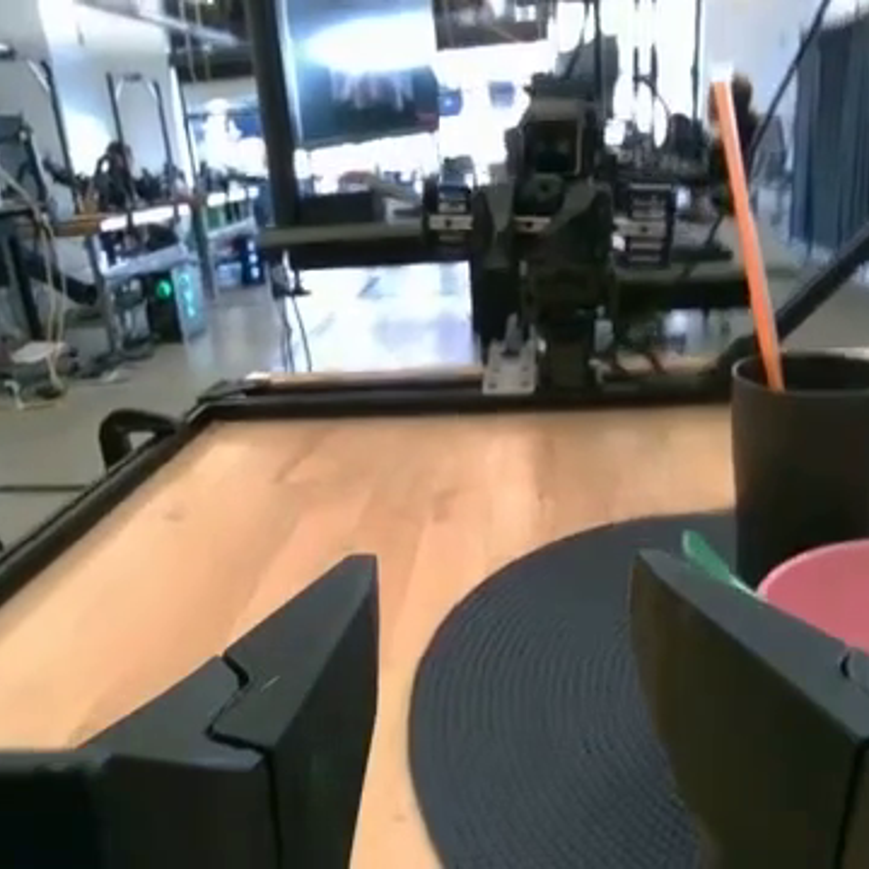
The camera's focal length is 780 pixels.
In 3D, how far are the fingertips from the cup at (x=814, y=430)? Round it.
approx. 11 inches
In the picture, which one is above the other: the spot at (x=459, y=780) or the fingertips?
the fingertips
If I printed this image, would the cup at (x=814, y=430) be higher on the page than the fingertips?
yes
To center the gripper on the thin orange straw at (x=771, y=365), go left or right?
right
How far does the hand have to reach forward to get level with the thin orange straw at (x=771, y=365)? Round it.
approx. 11 inches
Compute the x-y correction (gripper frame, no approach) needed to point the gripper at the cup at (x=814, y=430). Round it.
right 6 inches / down 2 inches
